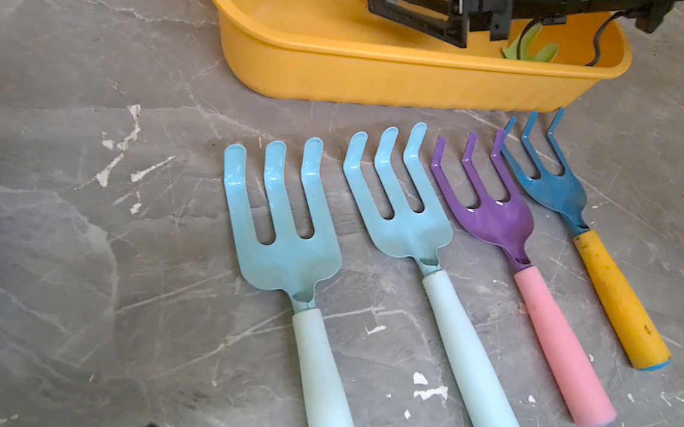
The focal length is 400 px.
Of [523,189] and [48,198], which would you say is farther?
[523,189]

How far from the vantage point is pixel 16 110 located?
9.86 inches

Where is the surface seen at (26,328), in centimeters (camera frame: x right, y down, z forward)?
(-16.0, 5.5, 20.4)

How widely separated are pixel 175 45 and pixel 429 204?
0.219 metres

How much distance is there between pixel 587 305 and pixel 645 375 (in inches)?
2.43

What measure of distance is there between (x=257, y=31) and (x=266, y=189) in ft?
0.301

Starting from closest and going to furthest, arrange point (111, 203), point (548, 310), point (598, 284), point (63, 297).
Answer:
point (63, 297) → point (111, 203) → point (548, 310) → point (598, 284)

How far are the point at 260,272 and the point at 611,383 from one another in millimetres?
262

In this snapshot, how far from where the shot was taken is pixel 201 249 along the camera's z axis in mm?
245

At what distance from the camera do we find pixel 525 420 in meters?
0.255

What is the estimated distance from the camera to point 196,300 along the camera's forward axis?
9.12 inches

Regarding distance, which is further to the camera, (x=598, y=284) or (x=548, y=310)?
(x=598, y=284)

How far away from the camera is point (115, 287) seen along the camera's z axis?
223 millimetres

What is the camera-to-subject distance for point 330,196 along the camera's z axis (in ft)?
0.938

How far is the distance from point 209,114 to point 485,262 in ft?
0.740

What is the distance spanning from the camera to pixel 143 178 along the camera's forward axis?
254 millimetres

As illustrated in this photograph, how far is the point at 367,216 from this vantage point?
0.921ft

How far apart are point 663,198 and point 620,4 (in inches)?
8.94

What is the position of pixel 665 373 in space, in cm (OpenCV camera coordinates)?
(25.0, 11.6, 30.2)

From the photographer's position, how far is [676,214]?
385 mm

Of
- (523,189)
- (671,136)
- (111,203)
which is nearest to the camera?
(111,203)

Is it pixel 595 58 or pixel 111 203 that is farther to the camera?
pixel 595 58

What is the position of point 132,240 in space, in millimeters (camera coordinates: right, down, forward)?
(-122, 15, 236)
